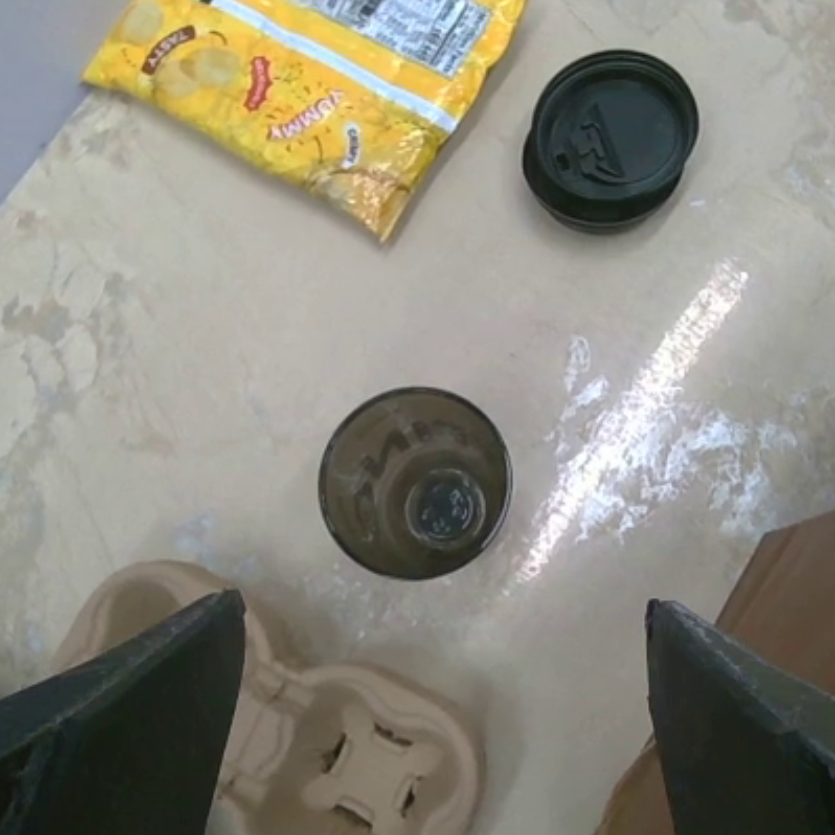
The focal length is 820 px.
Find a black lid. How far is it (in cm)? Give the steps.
Position in the image: (610, 143)
Edge pixels: (572, 224), (646, 55)
Span in pixels = √((646 − 572)² + (224 − 55)²) = 184 px
True span ≈ 10.7 cm
Depth = focal length × true span / span in pixels = 820 × 10.7 / 184 = 47.7 cm
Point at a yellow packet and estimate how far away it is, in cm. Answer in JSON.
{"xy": [331, 76], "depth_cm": 48.7}
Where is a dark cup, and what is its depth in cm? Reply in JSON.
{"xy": [415, 471], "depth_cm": 46.0}
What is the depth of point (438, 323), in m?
0.481
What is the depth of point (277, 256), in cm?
50.0
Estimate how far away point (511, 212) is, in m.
0.488
